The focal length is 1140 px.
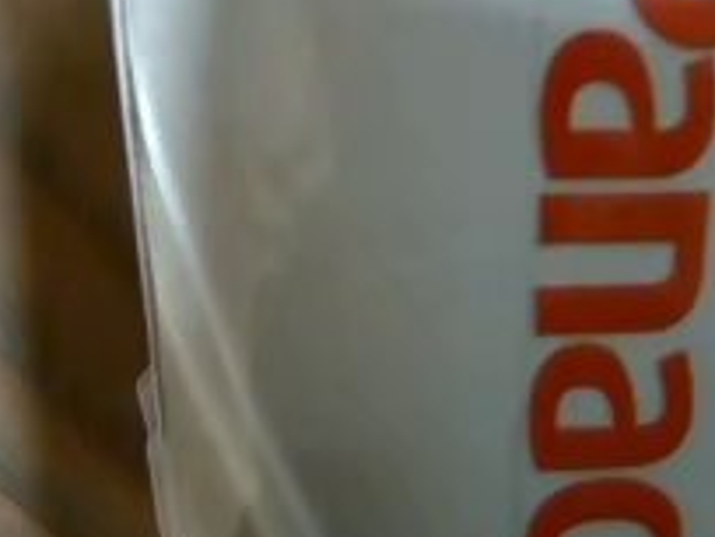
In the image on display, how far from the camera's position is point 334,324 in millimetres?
61

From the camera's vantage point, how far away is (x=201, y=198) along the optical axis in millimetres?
63

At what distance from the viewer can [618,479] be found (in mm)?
62

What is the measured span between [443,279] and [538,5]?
15 mm

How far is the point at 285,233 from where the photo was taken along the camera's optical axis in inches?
2.41

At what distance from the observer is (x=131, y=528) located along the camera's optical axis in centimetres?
10.8

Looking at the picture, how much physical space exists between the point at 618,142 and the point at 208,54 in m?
0.022

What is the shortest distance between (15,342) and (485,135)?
58mm

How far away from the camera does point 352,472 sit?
63mm

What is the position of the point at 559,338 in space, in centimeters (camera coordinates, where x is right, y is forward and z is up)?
(1.1, 6.0, -0.4)

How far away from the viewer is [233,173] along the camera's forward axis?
62mm

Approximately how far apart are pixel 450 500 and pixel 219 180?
21mm

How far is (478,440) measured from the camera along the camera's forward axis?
6.1cm

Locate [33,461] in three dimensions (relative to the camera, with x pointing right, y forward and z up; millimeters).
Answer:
(-29, 105, -17)

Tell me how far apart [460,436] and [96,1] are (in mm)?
52

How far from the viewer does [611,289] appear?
59mm

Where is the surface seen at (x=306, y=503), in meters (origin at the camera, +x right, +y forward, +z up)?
(-0.003, 0.064, -0.013)
